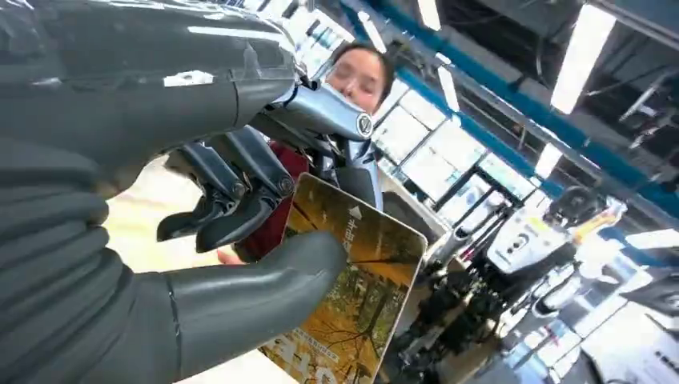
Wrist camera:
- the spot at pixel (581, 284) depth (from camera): 126cm
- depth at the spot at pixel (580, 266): 125cm
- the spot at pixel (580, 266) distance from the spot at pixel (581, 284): 7cm
